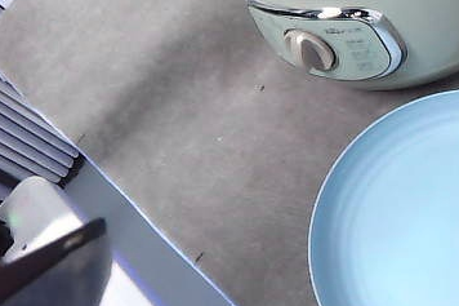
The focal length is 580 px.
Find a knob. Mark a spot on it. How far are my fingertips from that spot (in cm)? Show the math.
Where the fingertips would meet: pixel (315, 234), depth ~ 13.4 cm
Knob: pixel (310, 52), depth ~ 40.2 cm
Forward = object depth - fingertip depth = 40.2 - 13.4 = 26.8 cm
Right of the fingertips ~ -0.4 cm
Down from the fingertips ~ -7.4 cm
Straight-line distance = sqrt(forward**2 + right**2 + down**2) = sqrt(26.8**2 + (-0.4)**2 + (-7.4)**2) = 27.8 cm
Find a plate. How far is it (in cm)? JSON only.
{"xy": [422, 204], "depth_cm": 40.2}
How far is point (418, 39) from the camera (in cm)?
38.4
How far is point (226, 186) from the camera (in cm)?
49.1
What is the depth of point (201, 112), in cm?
54.8
